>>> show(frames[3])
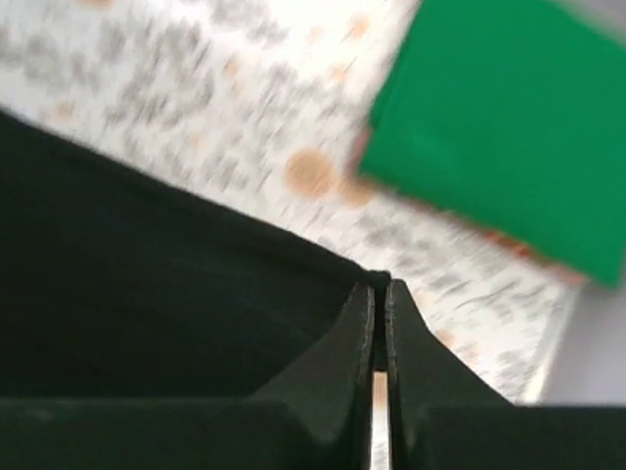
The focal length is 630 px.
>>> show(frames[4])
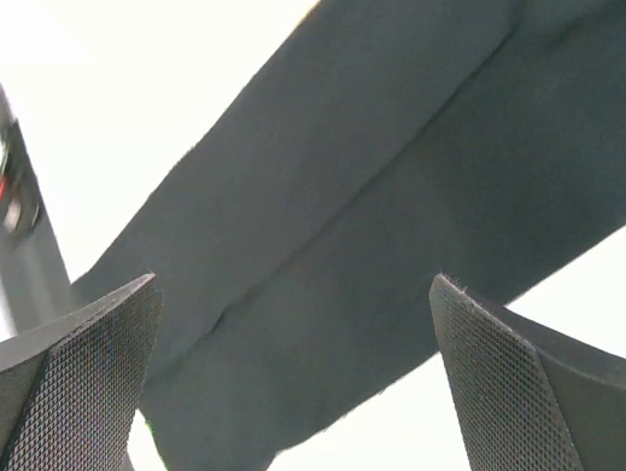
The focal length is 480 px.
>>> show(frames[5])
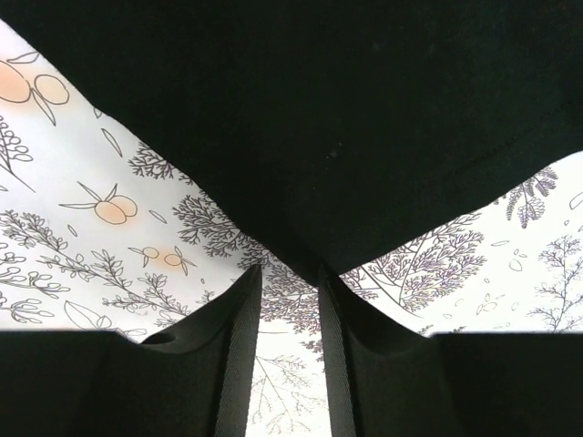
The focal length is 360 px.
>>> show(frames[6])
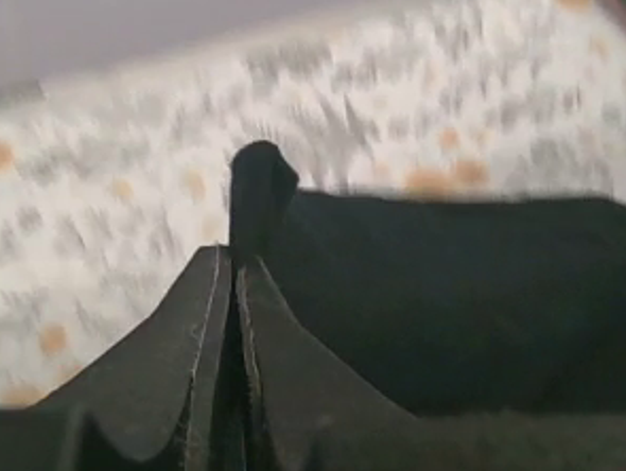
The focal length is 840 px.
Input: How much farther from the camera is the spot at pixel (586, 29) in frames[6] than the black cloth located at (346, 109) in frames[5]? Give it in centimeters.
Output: 71.0 cm.
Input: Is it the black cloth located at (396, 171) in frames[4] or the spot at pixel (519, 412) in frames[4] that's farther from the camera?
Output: The black cloth located at (396, 171) in frames[4].
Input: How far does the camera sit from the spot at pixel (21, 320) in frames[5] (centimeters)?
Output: 16.3 cm.
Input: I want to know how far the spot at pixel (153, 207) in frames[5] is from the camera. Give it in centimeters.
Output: 12.5 cm.
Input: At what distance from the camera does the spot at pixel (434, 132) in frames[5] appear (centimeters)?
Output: 11.2 cm.
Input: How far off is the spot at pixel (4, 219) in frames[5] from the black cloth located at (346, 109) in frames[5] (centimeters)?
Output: 12.2 cm.
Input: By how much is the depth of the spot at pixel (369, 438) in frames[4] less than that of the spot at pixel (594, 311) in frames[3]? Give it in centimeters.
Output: 20.9 cm.
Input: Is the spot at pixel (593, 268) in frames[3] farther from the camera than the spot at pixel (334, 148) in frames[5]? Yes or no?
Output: Yes.
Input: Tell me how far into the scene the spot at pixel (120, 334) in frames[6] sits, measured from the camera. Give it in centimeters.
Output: 59.3 cm.
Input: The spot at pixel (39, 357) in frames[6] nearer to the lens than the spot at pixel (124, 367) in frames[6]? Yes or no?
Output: No.
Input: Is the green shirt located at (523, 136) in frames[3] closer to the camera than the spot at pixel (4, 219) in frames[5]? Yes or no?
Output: No.
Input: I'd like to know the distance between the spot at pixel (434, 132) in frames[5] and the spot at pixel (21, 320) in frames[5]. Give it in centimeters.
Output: 19.1 cm.
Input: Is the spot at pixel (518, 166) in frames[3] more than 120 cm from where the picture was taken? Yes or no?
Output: No.
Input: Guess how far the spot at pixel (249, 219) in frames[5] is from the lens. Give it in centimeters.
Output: 13.1 cm.
